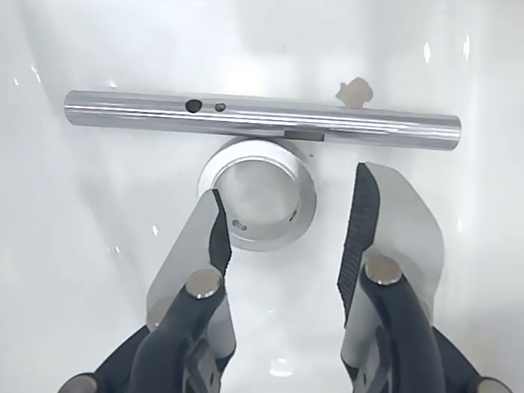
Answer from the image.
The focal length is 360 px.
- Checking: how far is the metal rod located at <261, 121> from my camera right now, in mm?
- That's 149 millimetres.
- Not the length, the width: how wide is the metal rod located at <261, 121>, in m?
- I'd estimate 0.017 metres.
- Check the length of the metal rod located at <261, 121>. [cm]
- I'd guess 16.5 centimetres.
